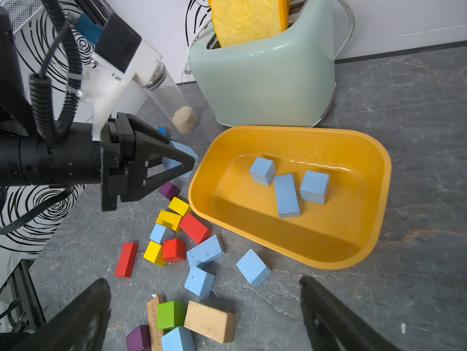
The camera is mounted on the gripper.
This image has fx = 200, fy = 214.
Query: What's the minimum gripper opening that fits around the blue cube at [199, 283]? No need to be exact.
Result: Looks like 4 cm.
